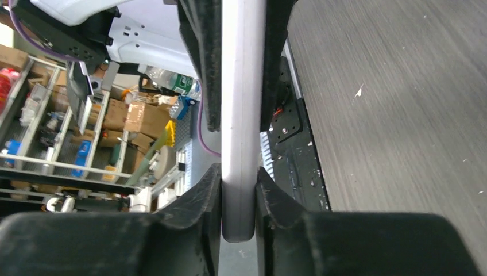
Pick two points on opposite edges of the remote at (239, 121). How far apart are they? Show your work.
Physical size ≈ 1.7 cm
Endpoints: (220, 121), (259, 121)
Apparent size = 259 - 220 = 39 px
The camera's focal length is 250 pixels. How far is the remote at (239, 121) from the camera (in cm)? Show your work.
Distance from the camera = focal length · physical size / apparent size = 250 · 1.7 / 39 = 10.9 cm
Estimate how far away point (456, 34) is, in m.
0.302
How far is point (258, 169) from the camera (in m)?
0.126
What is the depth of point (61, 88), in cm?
343.4
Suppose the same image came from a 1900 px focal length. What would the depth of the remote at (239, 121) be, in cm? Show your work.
Distance from the camera = focal length · physical size / apparent size = 1900 · 1.7 / 39 = 82.8 cm
